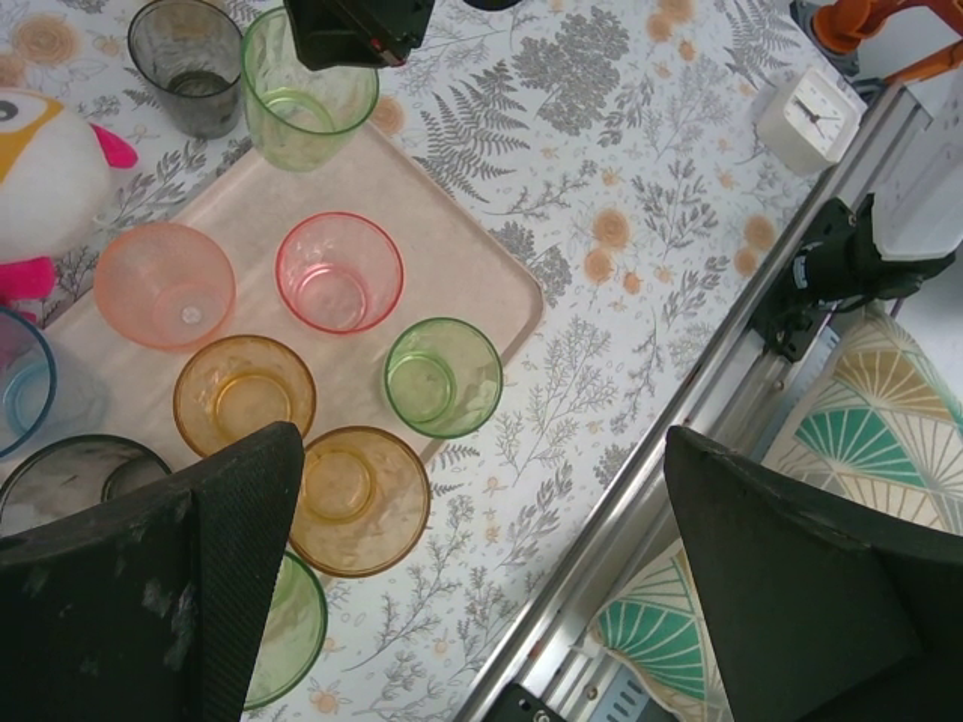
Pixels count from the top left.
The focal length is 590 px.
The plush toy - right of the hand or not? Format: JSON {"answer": false}
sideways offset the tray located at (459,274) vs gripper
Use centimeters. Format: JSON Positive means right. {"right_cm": -1.9}
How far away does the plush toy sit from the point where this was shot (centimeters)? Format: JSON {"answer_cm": 36.4}
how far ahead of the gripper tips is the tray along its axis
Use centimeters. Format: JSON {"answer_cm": 30.5}
